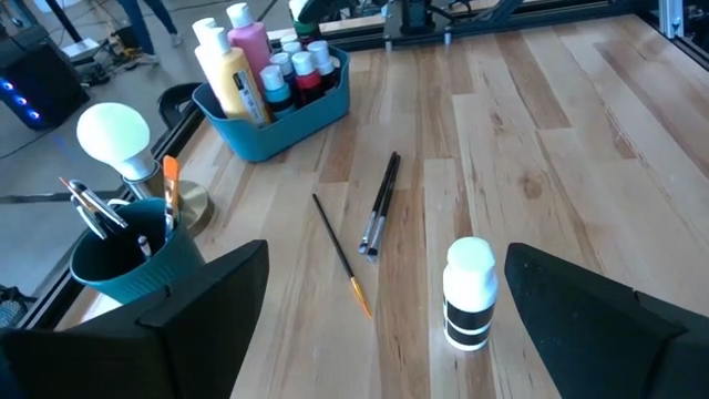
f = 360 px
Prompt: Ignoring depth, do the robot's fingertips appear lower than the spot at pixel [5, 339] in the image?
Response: No.

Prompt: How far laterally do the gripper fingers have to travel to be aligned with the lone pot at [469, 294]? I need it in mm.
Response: That's 58mm right.

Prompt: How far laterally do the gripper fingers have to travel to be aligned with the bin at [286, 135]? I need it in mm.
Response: That's 106mm left.

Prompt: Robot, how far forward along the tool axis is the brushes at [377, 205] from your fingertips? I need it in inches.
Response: Something like 10in.

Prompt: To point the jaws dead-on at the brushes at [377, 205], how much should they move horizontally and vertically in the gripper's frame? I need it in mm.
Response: Shift 11mm right and 80mm down.

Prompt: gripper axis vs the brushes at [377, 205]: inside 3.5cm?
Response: No

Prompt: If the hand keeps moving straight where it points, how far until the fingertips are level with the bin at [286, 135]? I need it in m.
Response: Close to 0.39m.

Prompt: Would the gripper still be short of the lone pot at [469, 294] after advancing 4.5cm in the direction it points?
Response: Yes

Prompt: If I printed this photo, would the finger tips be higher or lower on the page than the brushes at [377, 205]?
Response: The finger tips are lower in the photo.

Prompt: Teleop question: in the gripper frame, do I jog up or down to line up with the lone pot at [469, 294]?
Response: Shift down.

